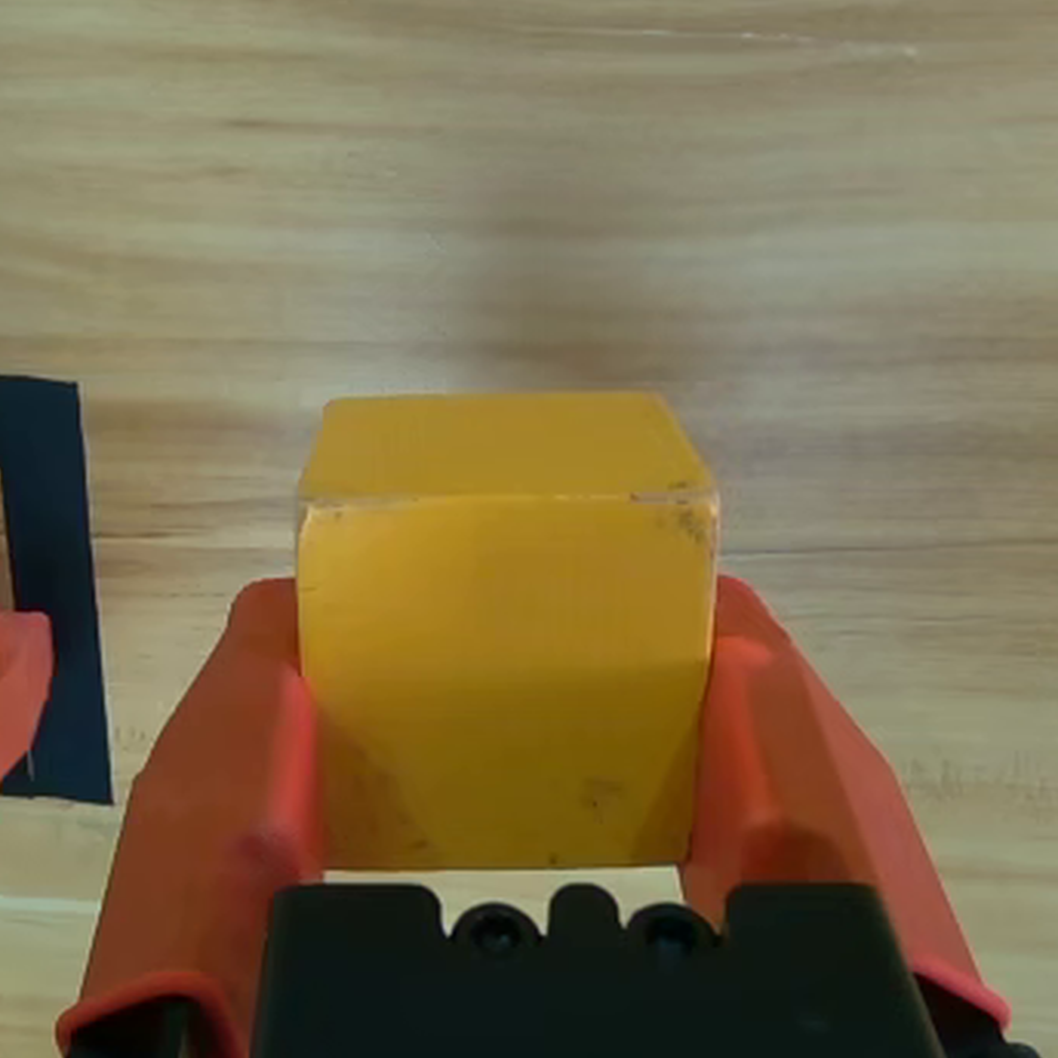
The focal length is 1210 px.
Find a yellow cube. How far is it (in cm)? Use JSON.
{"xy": [502, 552], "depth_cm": 11.7}
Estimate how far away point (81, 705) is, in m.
0.283
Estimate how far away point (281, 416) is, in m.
0.257
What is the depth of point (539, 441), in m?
0.131
